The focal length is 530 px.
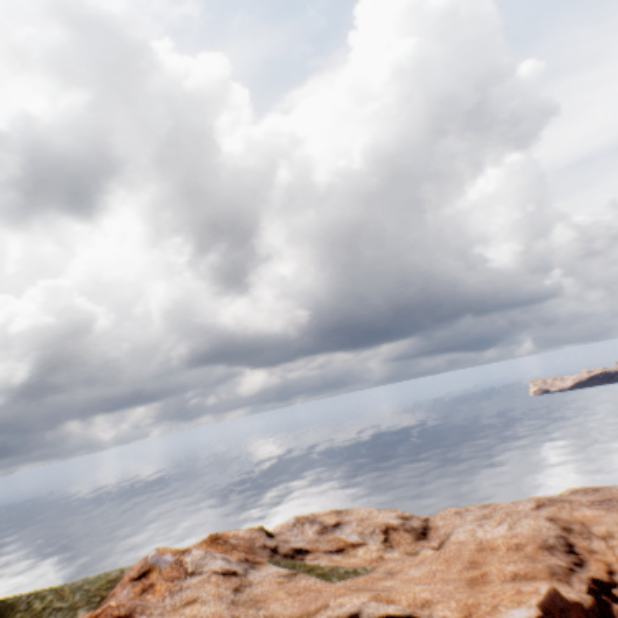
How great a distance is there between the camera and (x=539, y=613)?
21.9 metres

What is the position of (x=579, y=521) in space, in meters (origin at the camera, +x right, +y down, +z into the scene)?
(19.00, 15.46, 40.68)

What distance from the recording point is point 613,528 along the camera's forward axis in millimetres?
39808

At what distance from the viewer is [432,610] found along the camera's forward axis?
867 inches

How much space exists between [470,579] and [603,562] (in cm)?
948

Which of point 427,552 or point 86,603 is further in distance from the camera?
point 427,552

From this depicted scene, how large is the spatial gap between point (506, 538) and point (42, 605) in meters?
29.5

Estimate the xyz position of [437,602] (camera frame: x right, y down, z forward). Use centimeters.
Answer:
(516, 1241, 2296)

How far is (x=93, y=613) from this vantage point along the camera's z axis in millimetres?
21206

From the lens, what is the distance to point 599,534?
3897cm

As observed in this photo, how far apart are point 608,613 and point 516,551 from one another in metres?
6.21

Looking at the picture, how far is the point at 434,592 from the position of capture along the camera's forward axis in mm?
24320

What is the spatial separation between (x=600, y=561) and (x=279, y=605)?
72.0 ft

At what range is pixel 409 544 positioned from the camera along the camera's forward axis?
41092 mm

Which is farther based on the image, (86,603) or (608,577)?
(608,577)

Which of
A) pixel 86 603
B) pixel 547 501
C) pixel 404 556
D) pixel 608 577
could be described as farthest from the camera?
pixel 547 501

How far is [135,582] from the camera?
89.5 ft

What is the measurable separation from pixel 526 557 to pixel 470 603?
12077 millimetres

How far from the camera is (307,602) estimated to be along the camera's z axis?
79.5ft

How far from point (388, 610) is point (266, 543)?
18.3 meters

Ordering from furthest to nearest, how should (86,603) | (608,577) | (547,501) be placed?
(547,501)
(608,577)
(86,603)

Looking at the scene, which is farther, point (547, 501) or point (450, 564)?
point (547, 501)

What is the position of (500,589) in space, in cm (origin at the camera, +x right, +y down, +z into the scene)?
(891, 1359, 2670)
